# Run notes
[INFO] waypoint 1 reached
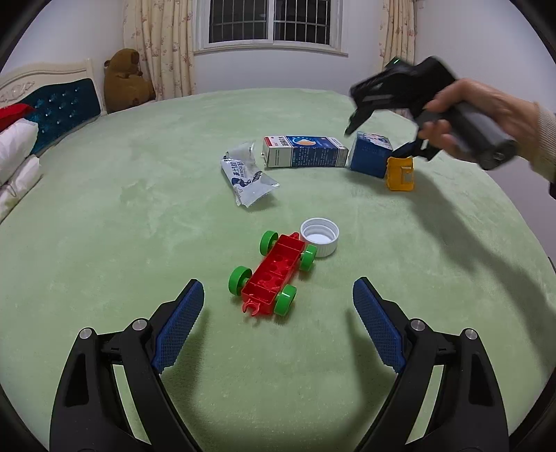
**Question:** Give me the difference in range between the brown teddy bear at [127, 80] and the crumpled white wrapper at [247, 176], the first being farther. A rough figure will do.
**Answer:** 996 mm.

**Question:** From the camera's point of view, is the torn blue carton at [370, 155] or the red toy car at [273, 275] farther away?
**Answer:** The torn blue carton.

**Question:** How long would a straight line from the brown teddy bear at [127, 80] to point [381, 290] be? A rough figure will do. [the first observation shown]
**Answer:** 2317 mm.

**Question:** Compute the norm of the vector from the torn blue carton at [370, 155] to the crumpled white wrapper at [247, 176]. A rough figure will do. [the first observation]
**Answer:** 166 mm.

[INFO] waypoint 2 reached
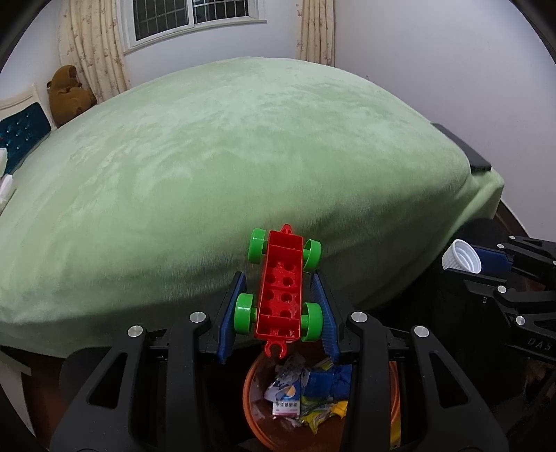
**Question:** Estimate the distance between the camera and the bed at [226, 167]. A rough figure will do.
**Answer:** 183 mm.

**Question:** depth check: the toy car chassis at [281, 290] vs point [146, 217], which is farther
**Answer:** Point [146, 217].

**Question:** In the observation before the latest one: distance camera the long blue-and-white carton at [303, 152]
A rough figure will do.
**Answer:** 273 mm.

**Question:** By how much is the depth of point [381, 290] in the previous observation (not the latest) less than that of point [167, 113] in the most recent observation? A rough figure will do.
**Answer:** 192 mm.

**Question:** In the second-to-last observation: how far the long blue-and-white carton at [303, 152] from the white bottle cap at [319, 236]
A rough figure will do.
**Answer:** 149 mm.

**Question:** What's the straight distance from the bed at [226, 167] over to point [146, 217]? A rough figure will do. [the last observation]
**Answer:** 83 mm.

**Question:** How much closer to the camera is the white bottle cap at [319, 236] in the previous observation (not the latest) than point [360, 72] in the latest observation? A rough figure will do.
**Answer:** 1432 mm.

